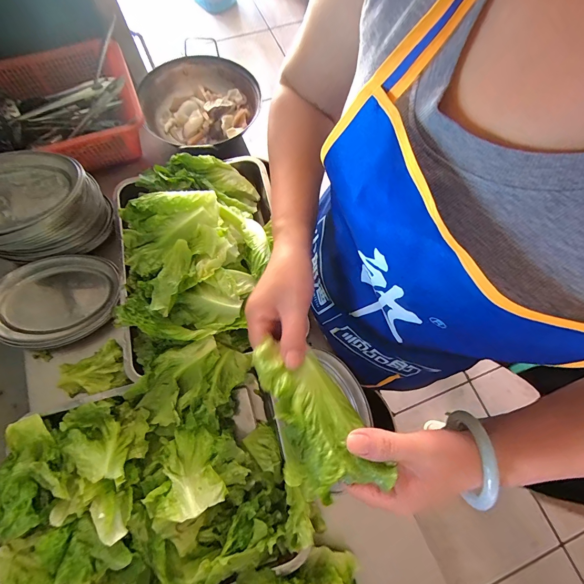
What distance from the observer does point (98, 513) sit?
0.366 m

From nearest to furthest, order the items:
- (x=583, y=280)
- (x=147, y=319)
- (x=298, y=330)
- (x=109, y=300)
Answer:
(x=583, y=280), (x=298, y=330), (x=147, y=319), (x=109, y=300)

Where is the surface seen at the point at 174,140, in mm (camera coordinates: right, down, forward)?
(-266, -345, 701)

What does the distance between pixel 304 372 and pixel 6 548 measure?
1.497 feet

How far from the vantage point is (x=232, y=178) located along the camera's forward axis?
607 mm

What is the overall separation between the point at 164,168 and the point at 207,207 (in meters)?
0.161

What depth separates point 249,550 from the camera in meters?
0.379

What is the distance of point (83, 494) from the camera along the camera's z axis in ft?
1.234

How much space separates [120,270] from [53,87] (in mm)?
464

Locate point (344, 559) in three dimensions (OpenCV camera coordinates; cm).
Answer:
(7.1, 36.3, 41.9)

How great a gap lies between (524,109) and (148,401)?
512mm

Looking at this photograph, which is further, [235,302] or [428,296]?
[235,302]

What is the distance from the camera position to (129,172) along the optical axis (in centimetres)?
70.9

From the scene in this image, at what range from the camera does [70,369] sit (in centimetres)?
50.6

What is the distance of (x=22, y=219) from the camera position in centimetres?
47.1

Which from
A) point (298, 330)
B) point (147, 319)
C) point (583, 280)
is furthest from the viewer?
point (147, 319)

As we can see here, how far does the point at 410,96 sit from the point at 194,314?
1.279ft

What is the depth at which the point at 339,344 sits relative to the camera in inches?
19.22

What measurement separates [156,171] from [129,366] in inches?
13.24

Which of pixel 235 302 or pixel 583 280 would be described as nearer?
pixel 583 280

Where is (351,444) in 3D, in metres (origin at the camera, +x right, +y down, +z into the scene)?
(0.047, 0.119, 0.241)

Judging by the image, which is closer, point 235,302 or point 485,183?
point 485,183

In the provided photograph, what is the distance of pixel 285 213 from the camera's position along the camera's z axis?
1.089ft
